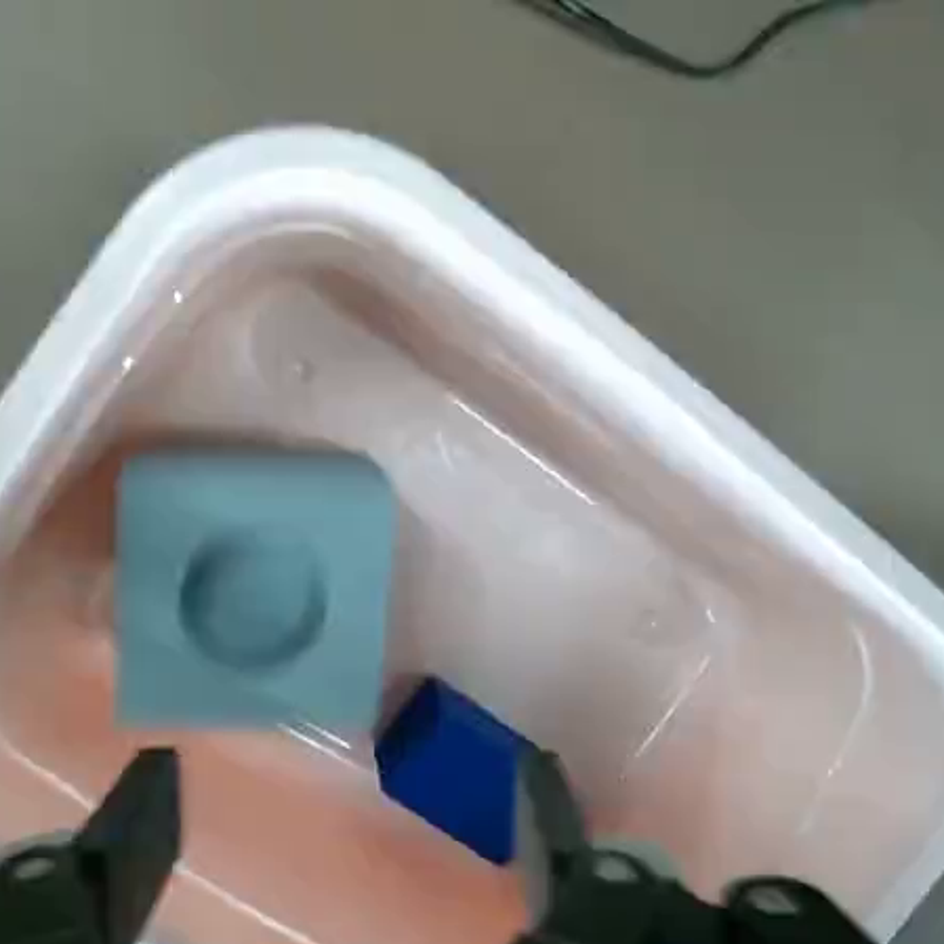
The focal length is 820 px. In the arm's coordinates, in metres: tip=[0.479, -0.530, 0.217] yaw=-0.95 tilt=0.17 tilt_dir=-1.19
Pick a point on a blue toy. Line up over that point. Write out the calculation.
Blue toy: at (455, 768)
Going straight down, the gripper lands at: (312, 580)
Offset right in the image ≈ 0.062 m
Offset up in the image ≈ -0.094 m
Image right, in the arm's axes = (cos(yaw), sin(yaw)) = (cos(-0.95), sin(-0.95)) = (0.582, -0.813)
Image up, in the arm's axes = (-sin(yaw), cos(yaw)) = (0.813, 0.582)
Move = offset right × image right + offset up × image up = 0.062 × (0.582, -0.813) + (-0.094) × (0.813, 0.582) = (-0.040, -0.105) m
Target = tip + move = (0.479, -0.530) + (-0.040, -0.105) = (0.439, -0.635) m
Length of the move = √((-0.040)² + (-0.105)²) = 0.112 m
Lined up to begin with (within 0.02 m)? 0.112 ≥ 0.02, so no
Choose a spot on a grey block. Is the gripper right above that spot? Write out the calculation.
Grey block: at (255, 591)
Going straight down, the gripper lands at: (312, 580)
Offset right in the image ≈ -0.022 m
Offset up in the image ≈ -0.004 m
Image right, in the arm's axes = (cos(yaw), sin(yaw)) = (cos(-0.95), sin(-0.95)) = (0.582, -0.813)
Image up, in the arm's axes = (-sin(yaw), cos(yaw)) = (0.813, 0.582)
Move = offset right × image right + offset up × image up = -0.022 × (0.582, -0.813) + (-0.004) × (0.813, 0.582) = (-0.016, 0.016) m
Target = tip + move = (0.479, -0.530) + (-0.016, 0.016) = (0.463, -0.514) m
Length of the move = √((-0.016)² + 0.016²) = 0.023 m
Lined up (within 0.02 m)? 0.023 ≥ 0.02, so no
